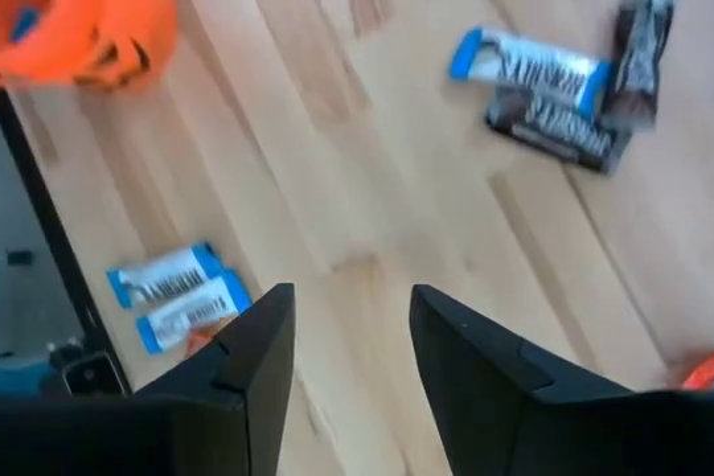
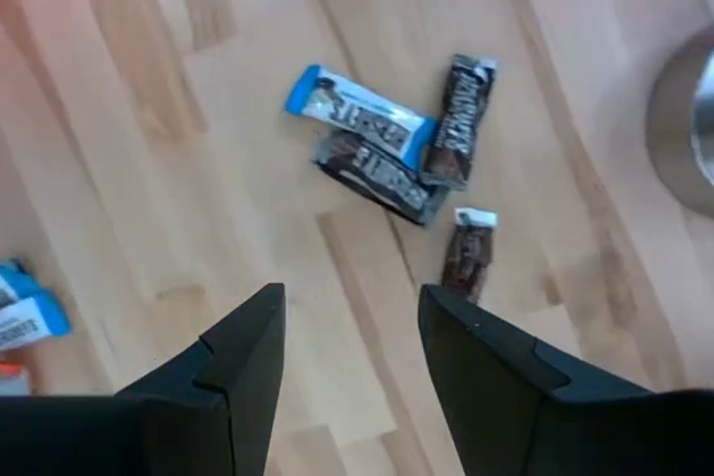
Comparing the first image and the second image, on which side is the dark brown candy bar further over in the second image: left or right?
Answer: Left.
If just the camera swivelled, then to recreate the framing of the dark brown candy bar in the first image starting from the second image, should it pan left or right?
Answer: Left.
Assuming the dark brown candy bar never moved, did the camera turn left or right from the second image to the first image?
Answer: Left.
